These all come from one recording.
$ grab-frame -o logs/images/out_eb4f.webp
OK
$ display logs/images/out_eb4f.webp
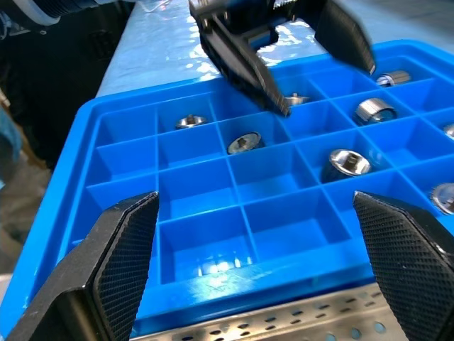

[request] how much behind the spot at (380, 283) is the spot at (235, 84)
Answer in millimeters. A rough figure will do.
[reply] It's 82 millimeters deeper.
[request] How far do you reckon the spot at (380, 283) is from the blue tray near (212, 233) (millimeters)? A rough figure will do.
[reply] Best guess: 122 millimeters.
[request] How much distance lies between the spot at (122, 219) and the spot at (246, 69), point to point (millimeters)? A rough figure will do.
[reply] 108 millimeters
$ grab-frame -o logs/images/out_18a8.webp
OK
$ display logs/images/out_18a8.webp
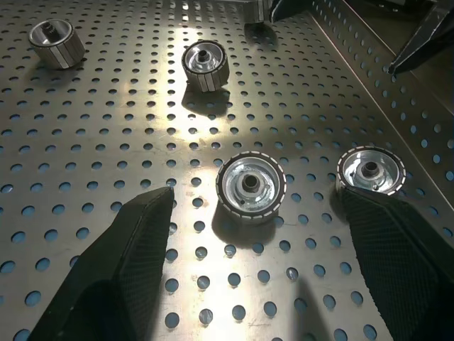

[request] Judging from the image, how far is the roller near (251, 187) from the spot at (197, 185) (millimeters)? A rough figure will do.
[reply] I'd say 40 millimeters.
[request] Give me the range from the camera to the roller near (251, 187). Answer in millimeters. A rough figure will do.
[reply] Its depth is about 143 millimeters.
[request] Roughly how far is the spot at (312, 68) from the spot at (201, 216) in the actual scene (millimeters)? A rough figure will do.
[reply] My estimate is 196 millimeters.
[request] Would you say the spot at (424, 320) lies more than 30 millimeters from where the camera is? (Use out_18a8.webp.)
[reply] yes
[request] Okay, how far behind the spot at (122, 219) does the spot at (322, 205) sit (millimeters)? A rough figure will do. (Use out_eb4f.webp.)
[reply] Around 113 millimeters deeper.
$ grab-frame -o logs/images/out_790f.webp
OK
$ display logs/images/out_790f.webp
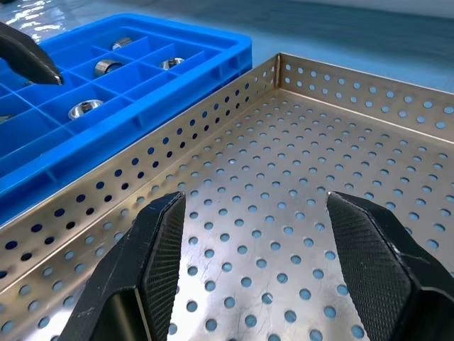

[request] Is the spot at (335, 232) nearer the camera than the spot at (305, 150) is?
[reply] yes
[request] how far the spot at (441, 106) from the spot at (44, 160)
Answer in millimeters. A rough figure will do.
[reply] Straight line: 298 millimeters.
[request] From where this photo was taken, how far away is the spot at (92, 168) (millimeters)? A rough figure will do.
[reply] 193 millimeters, roughly.
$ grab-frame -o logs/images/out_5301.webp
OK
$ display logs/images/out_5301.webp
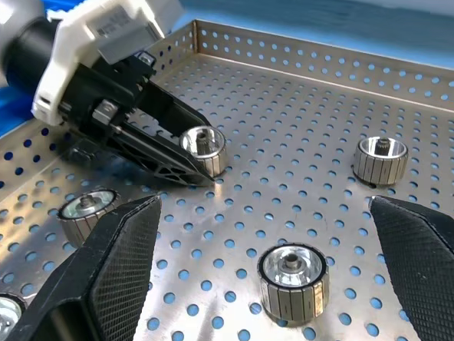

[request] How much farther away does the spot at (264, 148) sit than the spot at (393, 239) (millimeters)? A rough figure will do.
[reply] 170 millimeters.
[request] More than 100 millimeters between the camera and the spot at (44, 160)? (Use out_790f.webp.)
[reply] yes
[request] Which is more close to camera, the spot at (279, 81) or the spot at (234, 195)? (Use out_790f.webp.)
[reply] The spot at (234, 195) sits closer.
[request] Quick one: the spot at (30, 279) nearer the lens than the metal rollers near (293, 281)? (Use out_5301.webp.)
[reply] no
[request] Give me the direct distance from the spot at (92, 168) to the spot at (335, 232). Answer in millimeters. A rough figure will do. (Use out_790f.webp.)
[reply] I get 163 millimeters.
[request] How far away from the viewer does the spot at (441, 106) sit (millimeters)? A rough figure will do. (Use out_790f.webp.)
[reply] Close to 227 millimeters.
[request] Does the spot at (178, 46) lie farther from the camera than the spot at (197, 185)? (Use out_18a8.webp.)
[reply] yes
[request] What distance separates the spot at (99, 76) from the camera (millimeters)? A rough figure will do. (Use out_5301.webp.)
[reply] 180 millimeters.
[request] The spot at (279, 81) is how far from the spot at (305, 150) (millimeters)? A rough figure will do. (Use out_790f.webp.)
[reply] Around 114 millimeters.
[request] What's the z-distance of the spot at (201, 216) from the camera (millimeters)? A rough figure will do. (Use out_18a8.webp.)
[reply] The spot at (201, 216) sits about 157 millimeters away.
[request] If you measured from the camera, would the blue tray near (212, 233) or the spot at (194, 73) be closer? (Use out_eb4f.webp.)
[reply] the blue tray near (212, 233)
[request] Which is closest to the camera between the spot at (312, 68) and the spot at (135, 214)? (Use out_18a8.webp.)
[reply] That's the spot at (135, 214).
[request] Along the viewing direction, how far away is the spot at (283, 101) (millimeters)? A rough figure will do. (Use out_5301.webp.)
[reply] 309 millimeters.
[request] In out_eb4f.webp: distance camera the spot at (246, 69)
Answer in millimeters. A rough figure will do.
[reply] It's 150 millimeters away.
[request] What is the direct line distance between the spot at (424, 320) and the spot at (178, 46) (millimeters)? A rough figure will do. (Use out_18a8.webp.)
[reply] Around 274 millimeters.
